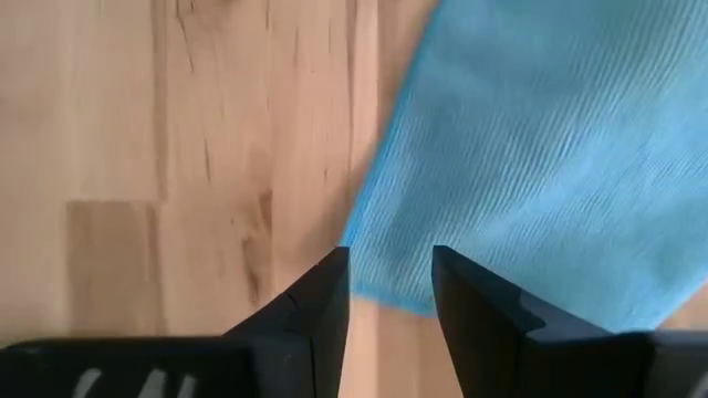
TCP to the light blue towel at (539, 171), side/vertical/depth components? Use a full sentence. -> Getting the fingertips onto the light blue towel requires moving 2.4 inches right, 0.6 inches up and 1.7 inches forward.
